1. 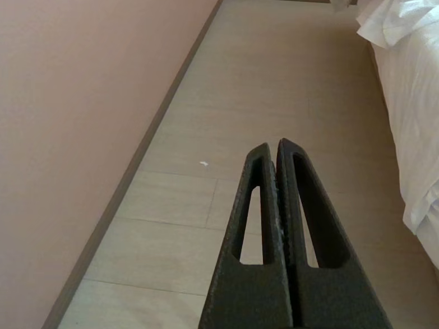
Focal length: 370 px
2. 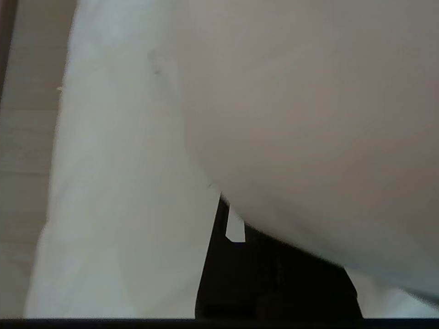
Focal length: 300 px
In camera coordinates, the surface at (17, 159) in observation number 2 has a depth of 35.1 in.
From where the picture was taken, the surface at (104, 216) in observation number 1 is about 37.9 in away.
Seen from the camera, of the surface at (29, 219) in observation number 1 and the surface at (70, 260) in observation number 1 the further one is the surface at (70, 260) in observation number 1.
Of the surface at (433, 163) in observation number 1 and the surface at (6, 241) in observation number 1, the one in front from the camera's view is the surface at (433, 163) in observation number 1.
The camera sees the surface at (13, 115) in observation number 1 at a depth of 24.1 in.
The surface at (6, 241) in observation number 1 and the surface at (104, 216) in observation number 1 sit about 13.4 in from each other.
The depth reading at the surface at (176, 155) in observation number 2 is 7.1 in.
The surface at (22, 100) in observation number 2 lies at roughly 36.2 in from the camera.
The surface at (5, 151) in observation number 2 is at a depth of 35.6 in.
